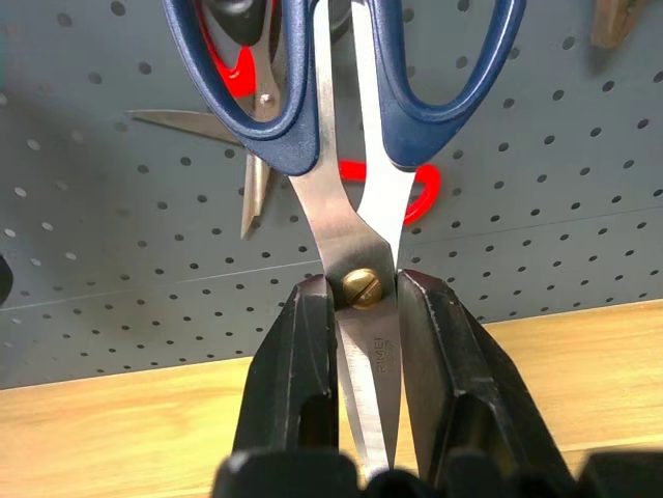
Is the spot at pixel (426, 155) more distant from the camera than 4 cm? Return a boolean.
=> True
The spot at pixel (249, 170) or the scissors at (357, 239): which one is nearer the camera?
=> scissors at (357, 239)
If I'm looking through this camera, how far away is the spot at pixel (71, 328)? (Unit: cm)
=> 32.1
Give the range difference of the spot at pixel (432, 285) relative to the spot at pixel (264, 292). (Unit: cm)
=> -20.4
